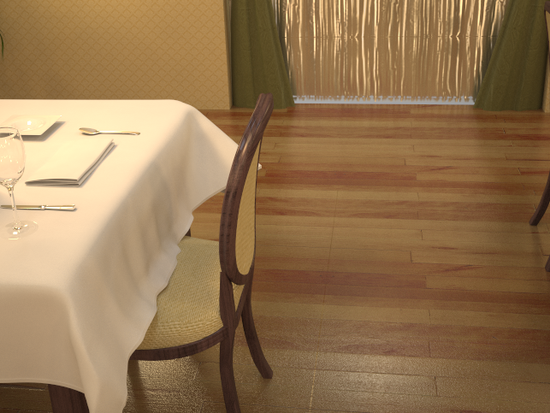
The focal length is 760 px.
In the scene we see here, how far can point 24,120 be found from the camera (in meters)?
2.24

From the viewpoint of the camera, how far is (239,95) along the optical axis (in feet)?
15.1

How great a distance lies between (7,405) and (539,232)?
211 cm

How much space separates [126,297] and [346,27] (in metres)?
3.11

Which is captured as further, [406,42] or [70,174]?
[406,42]

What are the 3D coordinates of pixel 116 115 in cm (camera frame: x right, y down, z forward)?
(-49, -28, 230)

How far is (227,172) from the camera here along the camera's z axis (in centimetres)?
237

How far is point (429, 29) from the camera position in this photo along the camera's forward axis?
4415 millimetres

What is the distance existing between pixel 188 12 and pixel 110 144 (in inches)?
98.1

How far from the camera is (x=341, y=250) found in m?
3.03

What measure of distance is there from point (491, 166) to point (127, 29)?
225 cm

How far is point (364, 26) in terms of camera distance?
175 inches

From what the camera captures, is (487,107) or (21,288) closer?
(21,288)

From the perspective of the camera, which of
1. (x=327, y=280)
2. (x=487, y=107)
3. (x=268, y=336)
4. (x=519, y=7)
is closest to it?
(x=268, y=336)

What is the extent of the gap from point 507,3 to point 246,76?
156 cm

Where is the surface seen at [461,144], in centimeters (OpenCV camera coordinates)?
(97, -32, 397)

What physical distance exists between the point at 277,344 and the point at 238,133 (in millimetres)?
1942

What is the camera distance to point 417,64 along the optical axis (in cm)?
451

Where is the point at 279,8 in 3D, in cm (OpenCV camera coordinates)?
(3, -118, 447)

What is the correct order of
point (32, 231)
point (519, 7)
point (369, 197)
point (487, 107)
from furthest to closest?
point (487, 107)
point (519, 7)
point (369, 197)
point (32, 231)

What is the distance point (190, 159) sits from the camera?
7.60 ft

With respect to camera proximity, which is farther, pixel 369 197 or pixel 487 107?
pixel 487 107

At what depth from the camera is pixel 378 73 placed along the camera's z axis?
15.0ft
